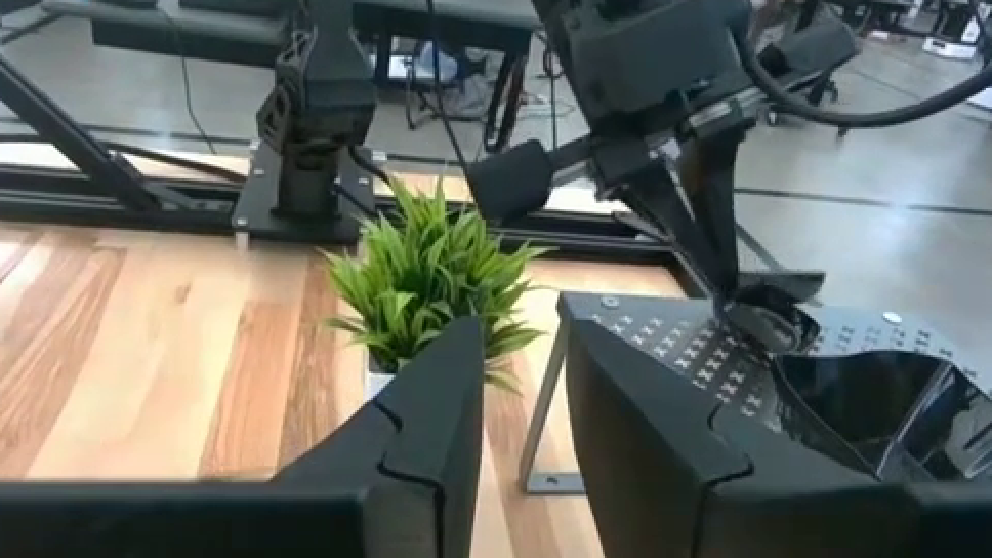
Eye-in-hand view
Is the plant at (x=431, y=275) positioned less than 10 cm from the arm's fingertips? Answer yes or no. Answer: No
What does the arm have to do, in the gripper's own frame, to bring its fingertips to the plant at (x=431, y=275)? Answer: 2.6 cm left, 9.2 cm down and 23.0 cm forward
